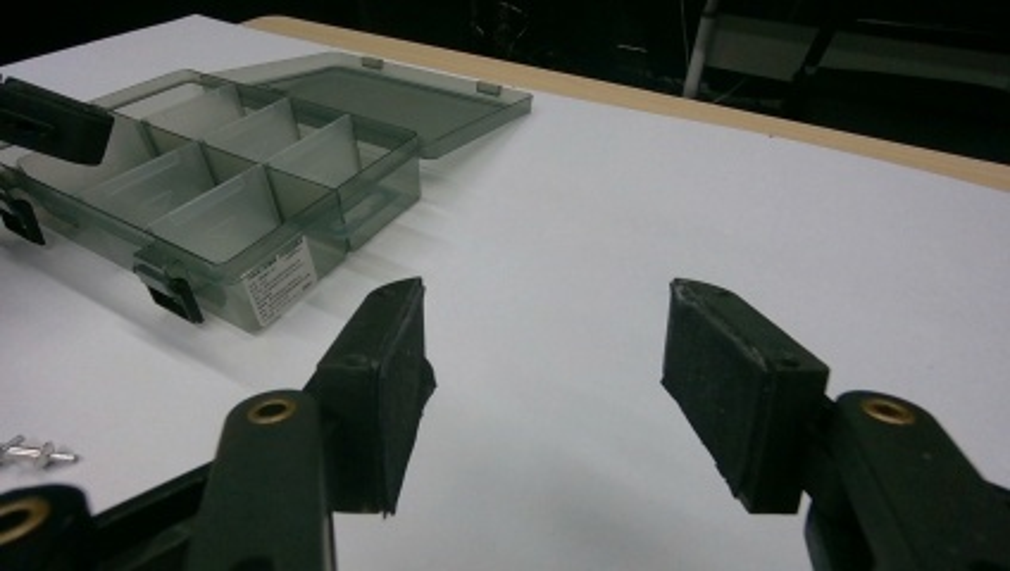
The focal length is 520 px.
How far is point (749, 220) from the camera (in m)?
0.290
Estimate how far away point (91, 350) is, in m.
0.218
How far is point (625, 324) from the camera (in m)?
0.232
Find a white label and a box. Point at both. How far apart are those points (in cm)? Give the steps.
White label: at (279, 281), depth ≈ 22.3 cm
Box: at (258, 172), depth ≈ 25.1 cm
Gap in the image plane ≈ 5.8 cm
Depth gap = 25.1 - 22.3 = 2.8 cm
Total distance = √(gap in the image plane² + depth gap²) = √(5.8² + 2.8²) = 6.4 cm
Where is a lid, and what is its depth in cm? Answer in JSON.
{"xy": [451, 108], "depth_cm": 39.0}
